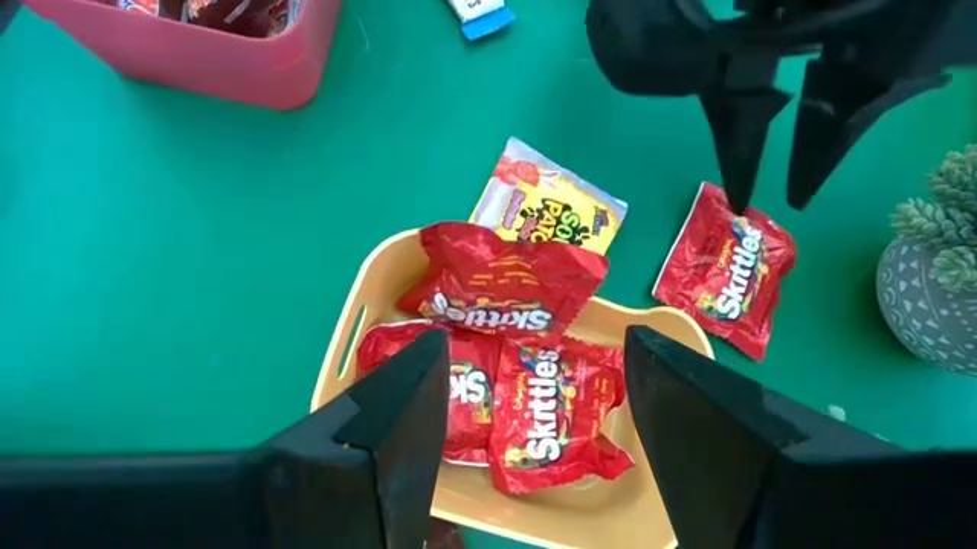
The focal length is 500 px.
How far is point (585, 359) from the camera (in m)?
0.25
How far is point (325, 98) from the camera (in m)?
0.28
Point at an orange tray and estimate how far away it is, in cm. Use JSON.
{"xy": [367, 307], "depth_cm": 20.8}
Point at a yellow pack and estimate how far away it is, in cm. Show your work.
Pixel: (548, 199)
Edge pixels: (490, 178), (613, 240)
Size in pixels = sqrt((613 - 490)**2 + (240 - 178)**2) = 138 px
Actual size ~ 7.6 cm
Depth = focal length * actual size / size in pixels = 500 * 7.6 / 138 = 27.5 cm
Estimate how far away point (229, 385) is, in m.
0.23
